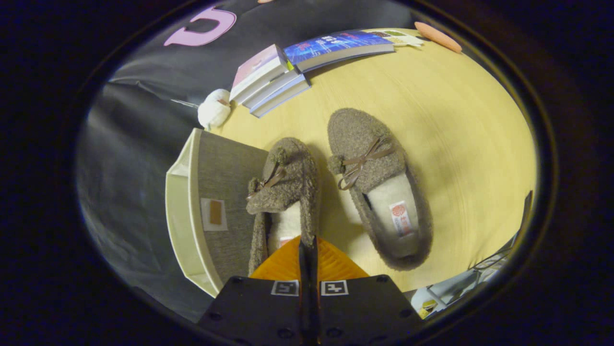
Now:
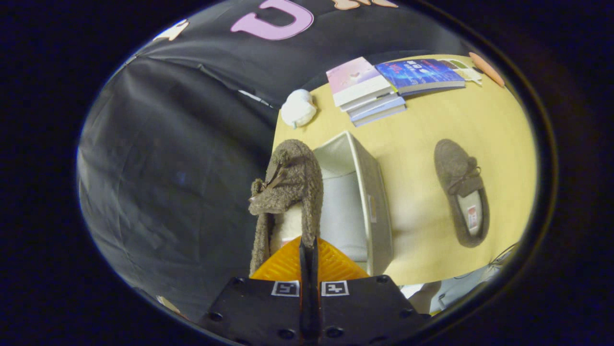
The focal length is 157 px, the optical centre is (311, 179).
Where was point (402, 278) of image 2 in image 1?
hidden
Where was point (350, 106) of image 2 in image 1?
[245, 96]
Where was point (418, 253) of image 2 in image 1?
hidden
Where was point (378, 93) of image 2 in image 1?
[270, 75]
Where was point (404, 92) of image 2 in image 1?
[305, 68]
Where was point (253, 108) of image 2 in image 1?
[185, 115]
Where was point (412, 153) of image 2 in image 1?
[312, 136]
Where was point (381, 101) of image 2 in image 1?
[277, 84]
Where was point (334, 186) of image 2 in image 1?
hidden
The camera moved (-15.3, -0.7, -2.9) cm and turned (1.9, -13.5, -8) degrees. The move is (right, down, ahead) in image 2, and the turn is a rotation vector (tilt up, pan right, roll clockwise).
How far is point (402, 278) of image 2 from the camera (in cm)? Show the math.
Match in image 1: hidden, so can't triangulate
Depth by eye ≈ 23.8 cm
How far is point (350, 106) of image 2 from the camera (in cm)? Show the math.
Match in image 1: (245, 96)
Lens distortion: too large to triangulate
Depth by eye ≈ 35.8 cm
